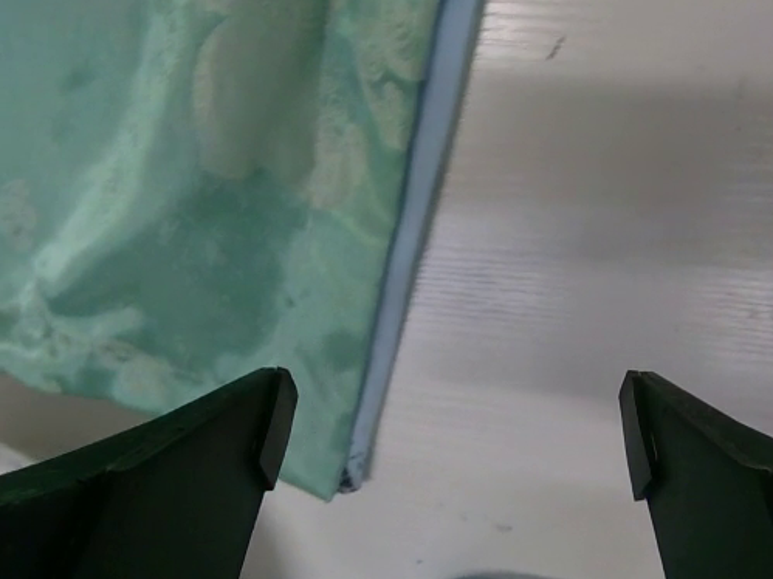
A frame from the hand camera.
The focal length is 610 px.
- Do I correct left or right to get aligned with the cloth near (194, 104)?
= left
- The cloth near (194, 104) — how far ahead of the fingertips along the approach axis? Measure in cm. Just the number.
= 7.6
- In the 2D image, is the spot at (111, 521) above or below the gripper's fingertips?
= below
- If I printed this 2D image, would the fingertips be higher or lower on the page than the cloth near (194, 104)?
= lower
